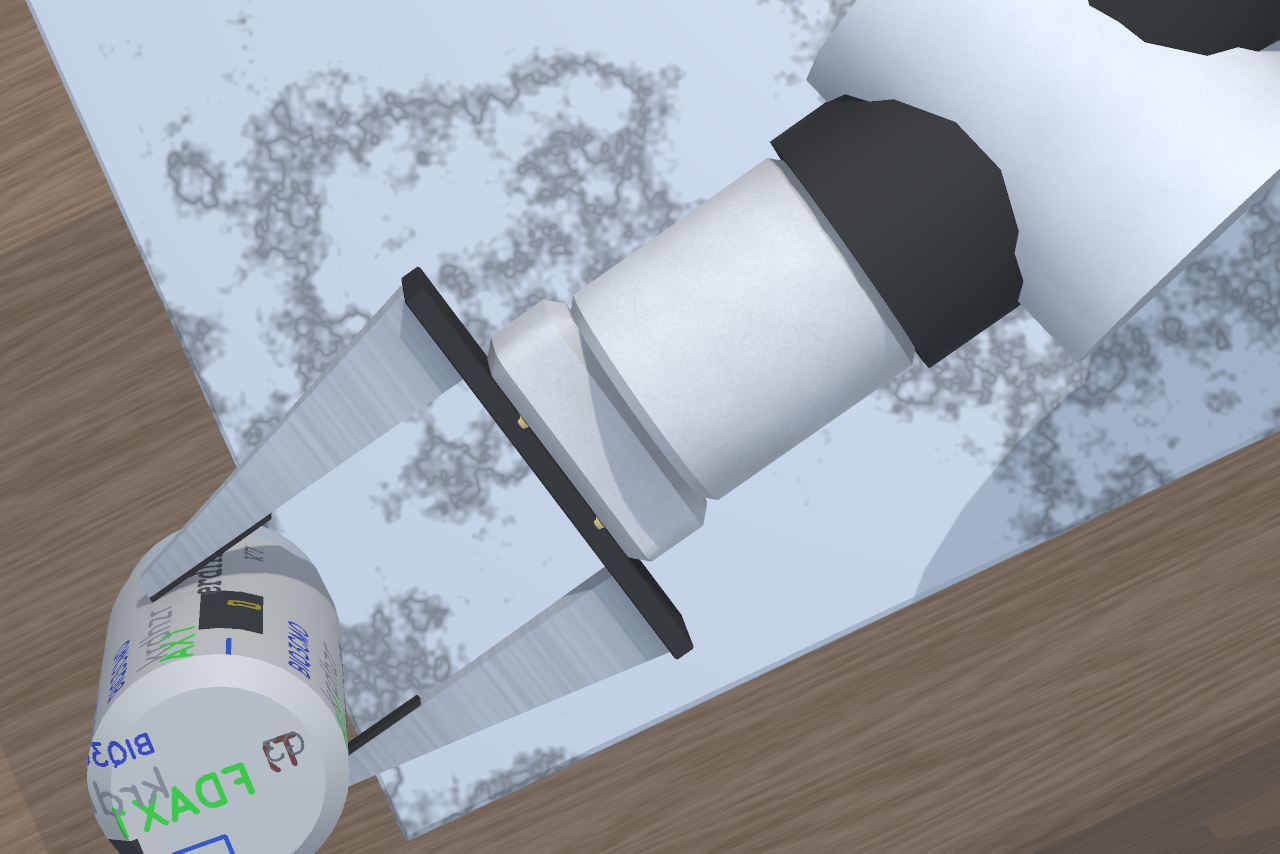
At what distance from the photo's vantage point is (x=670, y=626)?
0.74 m

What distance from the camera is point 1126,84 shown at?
0.67 metres

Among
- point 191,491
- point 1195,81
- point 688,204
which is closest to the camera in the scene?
point 1195,81

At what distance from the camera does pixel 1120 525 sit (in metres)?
1.68

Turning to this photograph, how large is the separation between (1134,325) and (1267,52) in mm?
405

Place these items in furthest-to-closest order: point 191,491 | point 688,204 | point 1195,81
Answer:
point 191,491, point 688,204, point 1195,81

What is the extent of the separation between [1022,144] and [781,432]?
9.5cm

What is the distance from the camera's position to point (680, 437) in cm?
70.1

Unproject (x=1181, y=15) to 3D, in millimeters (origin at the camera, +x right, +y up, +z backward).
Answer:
(129, 98, -673)

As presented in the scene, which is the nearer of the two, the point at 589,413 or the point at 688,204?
the point at 589,413

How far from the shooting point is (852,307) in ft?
2.28

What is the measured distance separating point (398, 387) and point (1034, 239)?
0.16 meters

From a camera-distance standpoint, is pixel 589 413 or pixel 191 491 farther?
pixel 191 491

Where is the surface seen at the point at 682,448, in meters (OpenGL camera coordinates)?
(0.011, -0.005, -0.702)

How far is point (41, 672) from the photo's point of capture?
1.72m

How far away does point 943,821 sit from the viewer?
65.92 inches

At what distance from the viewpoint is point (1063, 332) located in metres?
0.71

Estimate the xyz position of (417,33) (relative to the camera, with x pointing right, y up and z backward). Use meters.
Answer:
(-0.088, 0.156, -1.119)

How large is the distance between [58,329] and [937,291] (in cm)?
112.9

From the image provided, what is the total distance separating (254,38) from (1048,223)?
1.695 feet

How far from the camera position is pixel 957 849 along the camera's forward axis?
167.2 centimetres

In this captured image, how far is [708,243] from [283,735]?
16.1cm

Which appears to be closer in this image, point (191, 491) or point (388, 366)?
point (388, 366)
